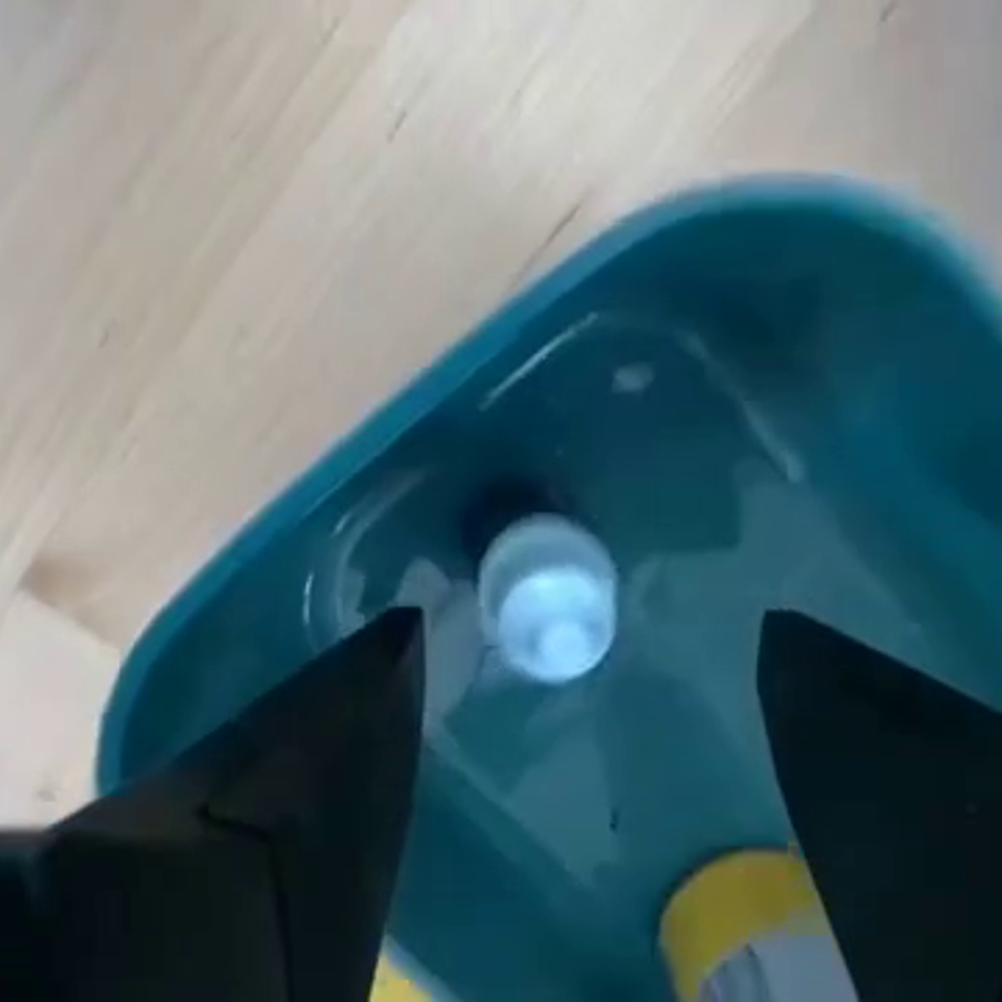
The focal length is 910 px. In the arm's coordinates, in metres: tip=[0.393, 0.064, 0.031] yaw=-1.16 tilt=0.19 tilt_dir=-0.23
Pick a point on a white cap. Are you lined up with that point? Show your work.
White cap: pixel (544, 602)
Spot straight below the gripper: (603, 651)
Gap right in the image ≈ -0.008 m
Gap up in the image ≈ 0.008 m
Image right, in the arm's axes = (cos(yaw), sin(yaw)) = (cos(-1.16), sin(-1.16)) = (0.399, -0.917)
Image up, in the arm's axes = (-sin(yaw), cos(yaw)) = (0.917, 0.399)
Move = gap right * image right + gap up * image up = -0.008 * (0.399, -0.917) + 0.008 * (0.917, 0.399) = (0.004, 0.011) m
Target = tip + move = (0.393, 0.064) + (0.004, 0.011) = (0.397, 0.075) m
Distance to move = sqrt(0.004^2 + 0.011^2) = 0.012 m
Lined up (within 0.02 m)? 0.012 < 0.02, so yes
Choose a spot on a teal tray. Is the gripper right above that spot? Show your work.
Teal tray: pixel (967, 477)
Spot straight below the gripper: (603, 651)
Gap right in the image ≈ 0.048 m
Gap up in the image ≈ 0.020 m
Image right, in the arm's axes = (cos(yaw), sin(yaw)) = (cos(-1.16), sin(-1.16)) = (0.399, -0.917)
Image up, in the arm's axes = (-sin(yaw), cos(yaw)) = (0.917, 0.399)
Move = gap right * image right + gap up * image up = 0.048 * (0.399, -0.917) + 0.020 * (0.917, 0.399) = (0.037, -0.036) m
Target = tip + move = (0.393, 0.064) + (0.037, -0.036) = (0.430, 0.028) m
Distance to move = sqrt(0.037^2 + (-0.036)^2) = 0.052 m
Lined up (within 0.02 m)? 0.052 >= 0.02, so no
